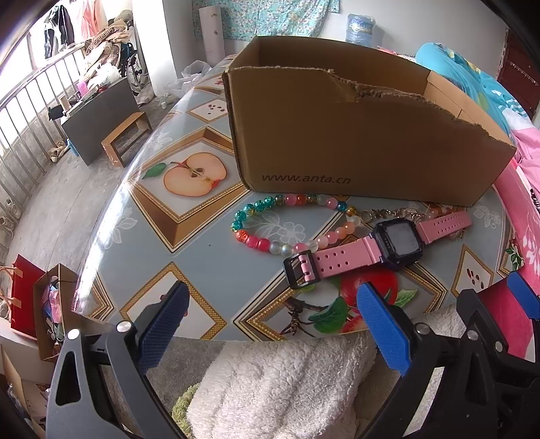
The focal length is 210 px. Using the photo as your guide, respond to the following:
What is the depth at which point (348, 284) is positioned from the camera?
0.471ft

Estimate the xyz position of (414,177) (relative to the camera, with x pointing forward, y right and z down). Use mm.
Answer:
(151, 131, -46)

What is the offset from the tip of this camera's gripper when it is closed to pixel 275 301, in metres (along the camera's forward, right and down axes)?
(0.009, 0.004, 0.017)

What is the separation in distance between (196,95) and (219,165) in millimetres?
224

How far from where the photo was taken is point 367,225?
169 millimetres

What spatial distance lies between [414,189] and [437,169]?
0.109 feet

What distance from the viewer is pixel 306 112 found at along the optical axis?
0.11 m

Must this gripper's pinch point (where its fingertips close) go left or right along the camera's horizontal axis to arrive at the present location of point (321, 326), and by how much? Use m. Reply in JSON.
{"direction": "right", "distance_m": 0.036}

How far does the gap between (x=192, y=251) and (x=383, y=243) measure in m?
0.15

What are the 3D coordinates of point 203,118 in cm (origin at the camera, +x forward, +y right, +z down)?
(26.1, -9.8, -16.0)

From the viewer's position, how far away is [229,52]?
4.895 ft

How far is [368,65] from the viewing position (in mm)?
230

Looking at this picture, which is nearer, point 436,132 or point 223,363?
point 436,132

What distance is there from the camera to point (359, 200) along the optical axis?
0.18 meters

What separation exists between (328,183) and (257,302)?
0.11 meters

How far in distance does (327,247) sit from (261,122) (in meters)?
0.10

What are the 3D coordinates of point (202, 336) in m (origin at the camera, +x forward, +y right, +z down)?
(0.125, -0.047, 0.076)

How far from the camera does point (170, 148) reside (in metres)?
0.23

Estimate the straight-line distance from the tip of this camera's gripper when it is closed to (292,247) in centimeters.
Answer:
3.5

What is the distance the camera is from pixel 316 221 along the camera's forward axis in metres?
0.17

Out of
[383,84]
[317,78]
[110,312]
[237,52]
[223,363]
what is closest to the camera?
[317,78]

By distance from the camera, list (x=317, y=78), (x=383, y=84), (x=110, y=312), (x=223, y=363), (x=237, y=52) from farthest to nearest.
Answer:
(x=237, y=52) > (x=383, y=84) > (x=223, y=363) > (x=110, y=312) > (x=317, y=78)

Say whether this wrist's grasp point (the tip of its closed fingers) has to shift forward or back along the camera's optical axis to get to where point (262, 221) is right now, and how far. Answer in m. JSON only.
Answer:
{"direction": "forward", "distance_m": 0.042}

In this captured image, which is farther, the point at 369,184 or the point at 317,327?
the point at 369,184

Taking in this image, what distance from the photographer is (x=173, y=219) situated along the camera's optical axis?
17.3cm

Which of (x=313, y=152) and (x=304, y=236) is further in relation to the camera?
(x=304, y=236)

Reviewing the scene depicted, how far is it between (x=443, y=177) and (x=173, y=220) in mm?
260
